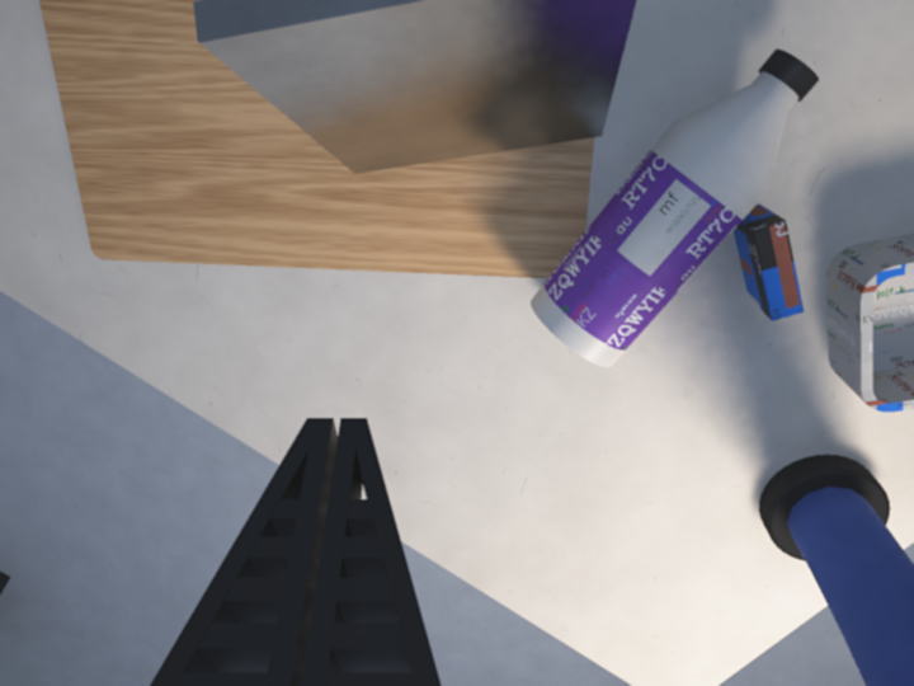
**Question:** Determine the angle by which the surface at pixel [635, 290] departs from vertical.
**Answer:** Roughly 85°.

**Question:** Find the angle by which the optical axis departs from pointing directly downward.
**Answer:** Roughly 24°.

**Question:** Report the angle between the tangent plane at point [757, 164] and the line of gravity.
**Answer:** Roughly 55°.

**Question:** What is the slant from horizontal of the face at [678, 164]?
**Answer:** Roughly 43°.

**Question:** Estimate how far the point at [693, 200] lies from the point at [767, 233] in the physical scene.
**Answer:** Roughly 6.1cm.

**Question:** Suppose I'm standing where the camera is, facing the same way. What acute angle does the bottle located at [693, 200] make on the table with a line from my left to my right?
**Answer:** Roughly 56°.

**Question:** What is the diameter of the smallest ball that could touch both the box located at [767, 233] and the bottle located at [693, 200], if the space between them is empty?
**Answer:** Roughly 0.7cm.

